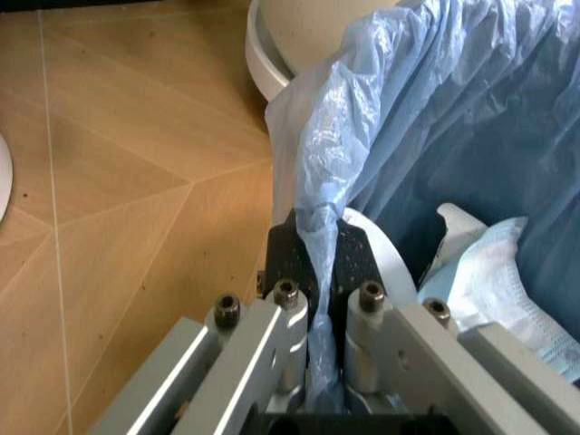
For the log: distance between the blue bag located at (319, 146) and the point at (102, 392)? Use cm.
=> Roughly 38.2 cm
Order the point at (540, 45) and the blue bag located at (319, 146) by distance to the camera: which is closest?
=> The blue bag located at (319, 146)
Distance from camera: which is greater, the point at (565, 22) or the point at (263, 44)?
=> The point at (263, 44)
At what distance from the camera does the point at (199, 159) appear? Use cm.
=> Roughly 52.5 cm
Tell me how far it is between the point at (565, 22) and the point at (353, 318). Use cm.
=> Roughly 16.5 cm
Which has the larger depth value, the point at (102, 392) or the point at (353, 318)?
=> The point at (102, 392)
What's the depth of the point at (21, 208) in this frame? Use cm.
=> Roughly 42.6 cm
